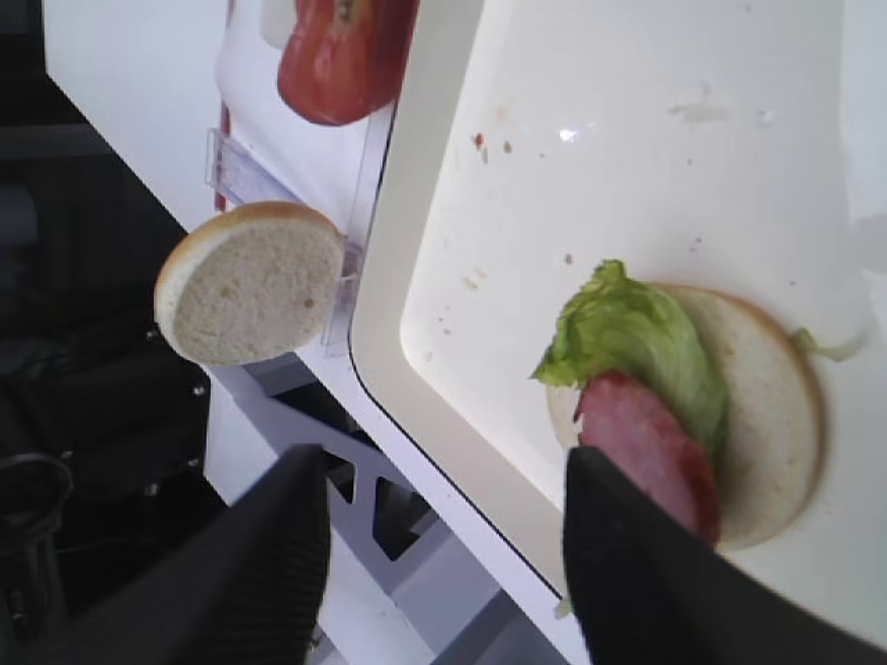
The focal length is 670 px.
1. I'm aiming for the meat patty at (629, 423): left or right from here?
right
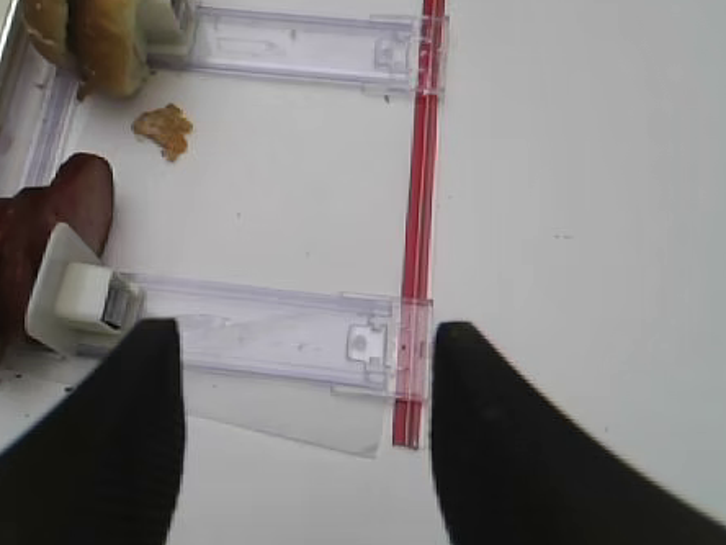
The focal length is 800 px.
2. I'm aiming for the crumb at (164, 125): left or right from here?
left
